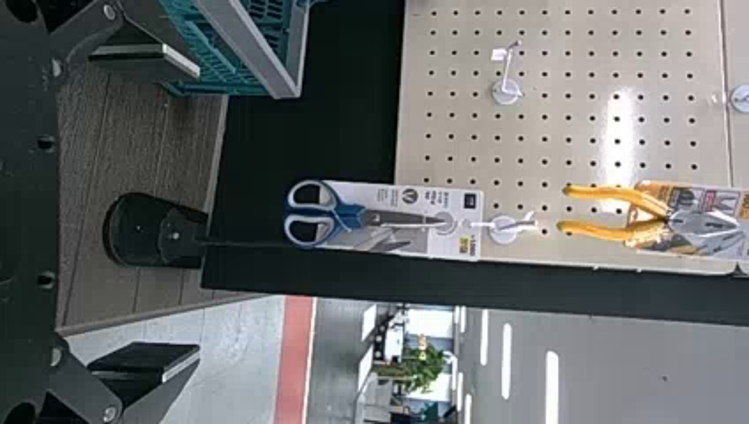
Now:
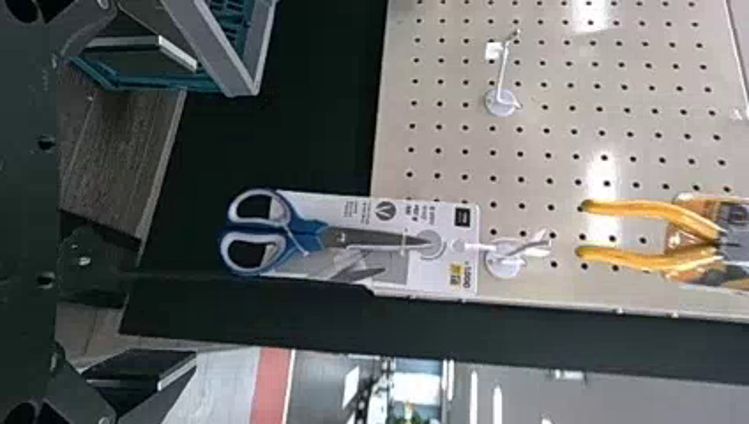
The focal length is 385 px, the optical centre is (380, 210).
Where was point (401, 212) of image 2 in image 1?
[422, 197]
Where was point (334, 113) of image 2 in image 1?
[361, 101]
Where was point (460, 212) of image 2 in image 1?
[468, 197]
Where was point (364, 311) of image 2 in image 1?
[392, 269]
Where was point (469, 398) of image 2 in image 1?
[479, 332]
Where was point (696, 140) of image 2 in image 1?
[674, 123]
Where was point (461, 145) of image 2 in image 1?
[471, 131]
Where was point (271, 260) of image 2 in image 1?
[323, 236]
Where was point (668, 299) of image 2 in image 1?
[631, 260]
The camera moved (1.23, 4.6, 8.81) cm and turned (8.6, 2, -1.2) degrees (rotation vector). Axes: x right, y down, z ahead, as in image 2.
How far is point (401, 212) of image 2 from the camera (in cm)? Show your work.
Same point in image 1: (422, 197)
Lens distortion: small
Without the rotation = (422, 197) rotated by (-8.6, -2, 1.2) degrees = (408, 256)
Shift in y = 256 - 212 = 44 px
Pixels from centre = 256 - 210 = 46 px
Depth = (focal length × move down - pixels from centre × move ahead) / shift = (385 × 4.6 - 46 × 8.81) / 44 = (1771 - 405.26) / 44 = 1365.74 / 44 = 31.0 cm
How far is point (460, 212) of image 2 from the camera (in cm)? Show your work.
Same point in image 1: (468, 197)
Lens distortion: small
Without the rotation = (468, 197) rotated by (-8.6, -2, 1.2) degrees = (454, 257)
Shift in y = 257 - 212 = 45 px
Pixels from centre = 257 - 210 = 47 px
Depth = (focal length × move down - pixels from centre × move ahead) / shift = (385 × 4.6 - 47 × 8.81) / 45 = (1771 - 414.07) / 45 = 1356.93 / 45 = 30.2 cm
